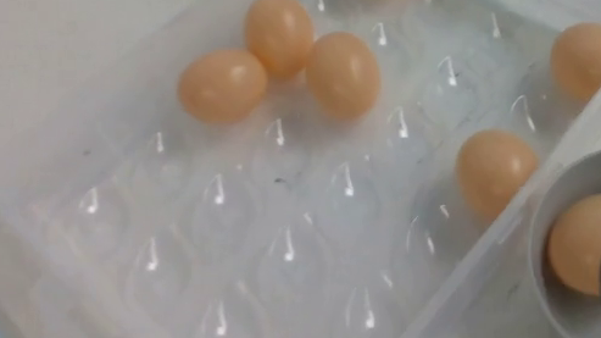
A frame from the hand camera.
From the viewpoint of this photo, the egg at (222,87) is 423 mm away.
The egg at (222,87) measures 49 mm across.
